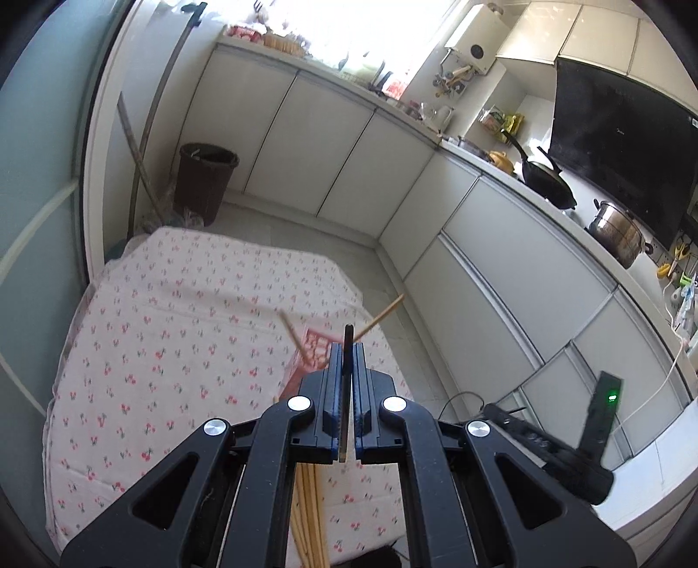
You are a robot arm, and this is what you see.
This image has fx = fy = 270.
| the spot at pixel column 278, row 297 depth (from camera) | 532 mm |
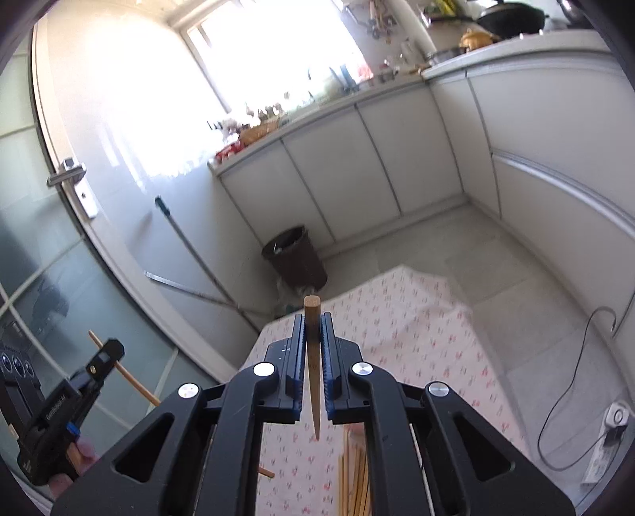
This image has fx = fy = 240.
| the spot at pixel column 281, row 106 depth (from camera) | 1493 mm |
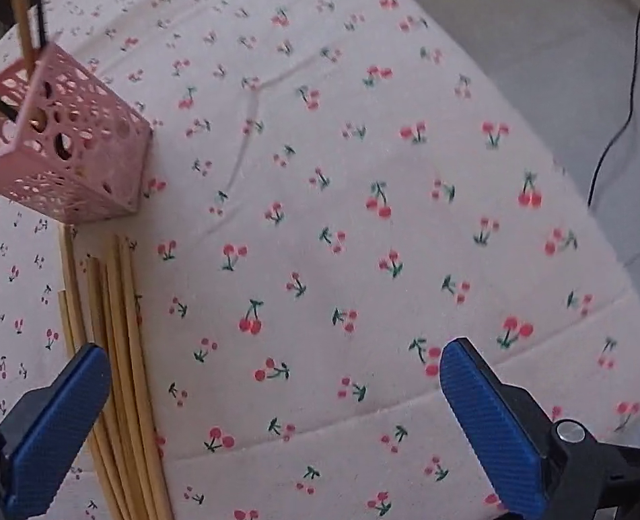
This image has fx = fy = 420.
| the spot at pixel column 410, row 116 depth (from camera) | 208 mm |
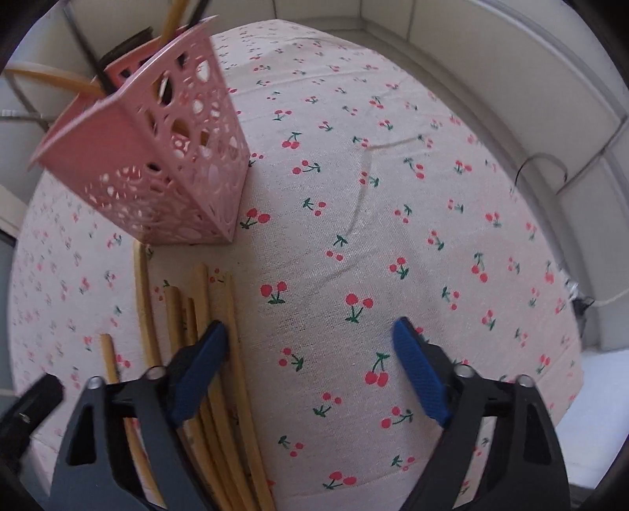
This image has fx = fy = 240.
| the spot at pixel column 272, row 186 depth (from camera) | 143 mm |
